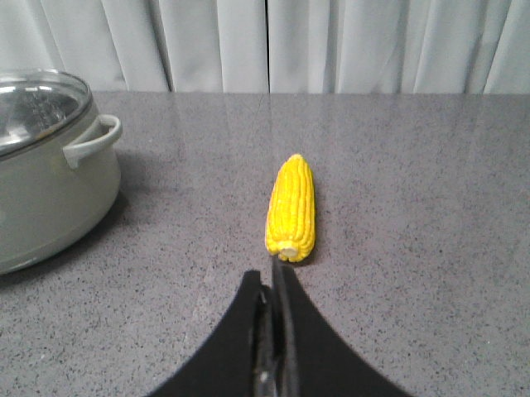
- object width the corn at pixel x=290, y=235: 1.9in.
